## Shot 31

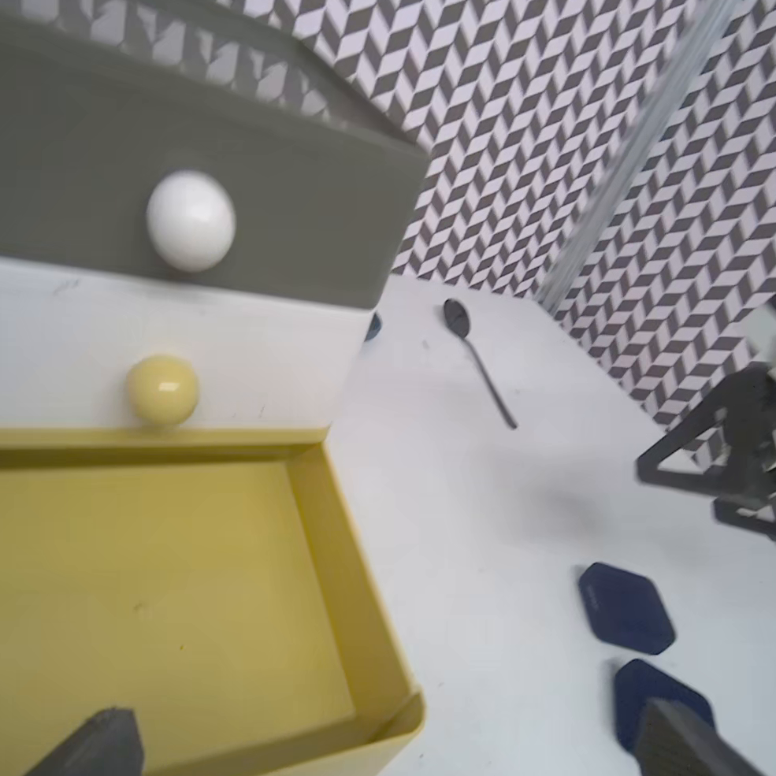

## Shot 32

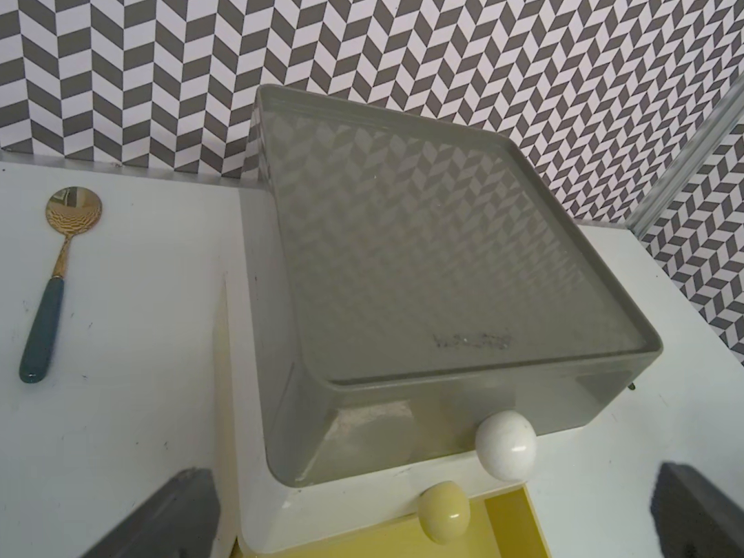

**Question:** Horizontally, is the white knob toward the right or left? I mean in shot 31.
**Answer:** Left

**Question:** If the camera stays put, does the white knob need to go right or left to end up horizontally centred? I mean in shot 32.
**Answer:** Left

